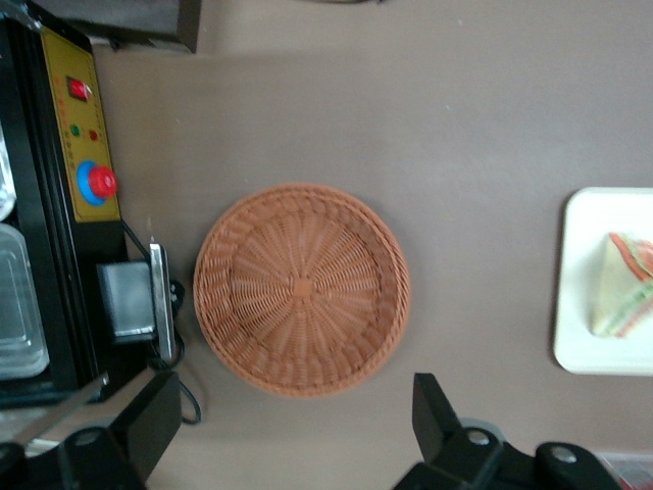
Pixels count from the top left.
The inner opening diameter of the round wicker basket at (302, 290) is 0.27 m.
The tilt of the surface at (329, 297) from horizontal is 3 deg.
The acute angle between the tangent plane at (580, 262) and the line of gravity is 90 deg.
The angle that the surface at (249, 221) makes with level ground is 55 deg.
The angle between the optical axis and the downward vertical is 7 deg.
